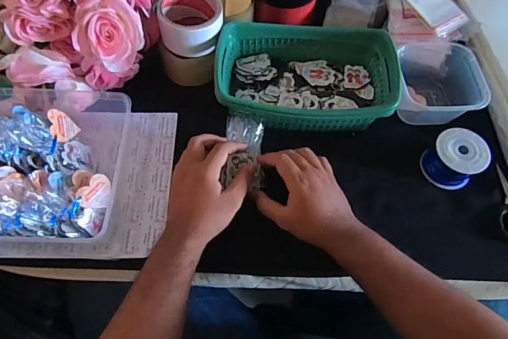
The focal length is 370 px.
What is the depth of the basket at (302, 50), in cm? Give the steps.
Endpoints: (213, 72), (402, 84)
Real size ~ 26.9 cm
Size in the image = sqrt((402 - 213)**2 + (84 - 72)**2) = 189 px
Depth = focal length * real size / size in the image = 370 * 26.9 / 189 = 52.7 cm
